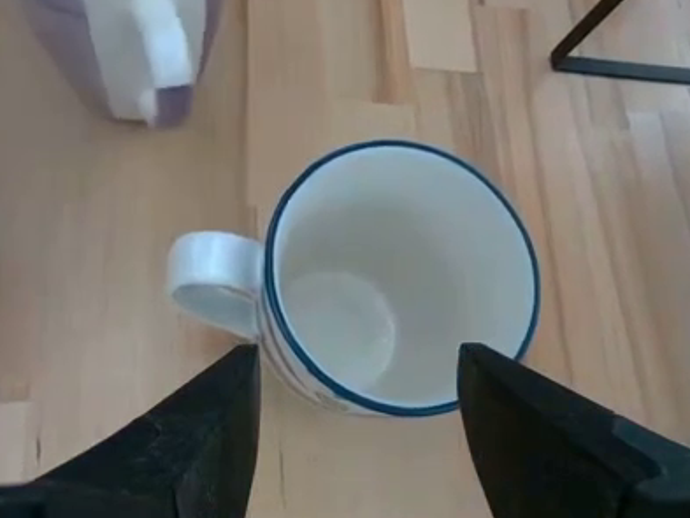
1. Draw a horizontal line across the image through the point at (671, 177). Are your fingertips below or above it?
The fingertips appear below the point at (671, 177) in the image.
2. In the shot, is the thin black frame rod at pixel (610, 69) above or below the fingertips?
The thin black frame rod at pixel (610, 69) appears above the fingertips in the shot.
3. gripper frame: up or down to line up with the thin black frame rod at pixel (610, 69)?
It's up in the gripper's frame.
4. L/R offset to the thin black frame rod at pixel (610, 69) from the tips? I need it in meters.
Best guess: 0.174 meters to the right.
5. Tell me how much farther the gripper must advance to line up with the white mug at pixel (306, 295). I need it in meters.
0.155 meters from the fingertips.
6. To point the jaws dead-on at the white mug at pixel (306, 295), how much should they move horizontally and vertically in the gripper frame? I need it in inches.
Shift 0.5 inches to the left and 2.1 inches down.
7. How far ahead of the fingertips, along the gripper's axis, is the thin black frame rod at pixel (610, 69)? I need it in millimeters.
278 millimeters along the approach axis.
